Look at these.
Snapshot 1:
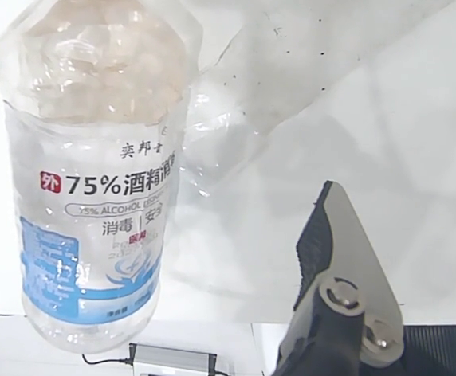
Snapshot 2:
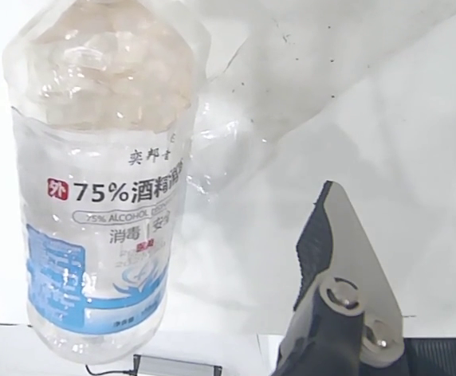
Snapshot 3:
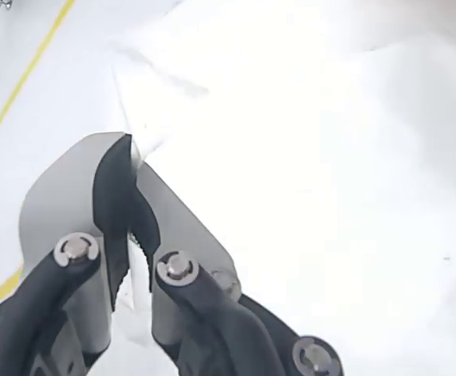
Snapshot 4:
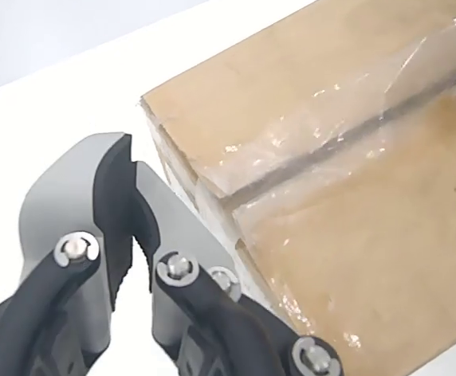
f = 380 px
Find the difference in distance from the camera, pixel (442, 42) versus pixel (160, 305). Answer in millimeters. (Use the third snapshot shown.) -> 246mm
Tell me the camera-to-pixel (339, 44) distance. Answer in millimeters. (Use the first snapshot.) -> 156mm
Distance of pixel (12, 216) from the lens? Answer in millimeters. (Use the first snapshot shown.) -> 199mm
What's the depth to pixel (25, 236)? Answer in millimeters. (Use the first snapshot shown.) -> 118mm
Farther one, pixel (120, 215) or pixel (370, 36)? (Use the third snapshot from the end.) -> pixel (370, 36)
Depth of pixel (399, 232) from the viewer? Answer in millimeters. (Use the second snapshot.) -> 204mm
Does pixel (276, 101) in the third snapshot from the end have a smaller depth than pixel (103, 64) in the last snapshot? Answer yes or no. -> yes
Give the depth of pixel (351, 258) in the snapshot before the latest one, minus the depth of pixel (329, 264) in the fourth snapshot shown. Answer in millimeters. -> 118mm
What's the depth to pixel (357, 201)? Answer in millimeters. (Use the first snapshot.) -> 199mm
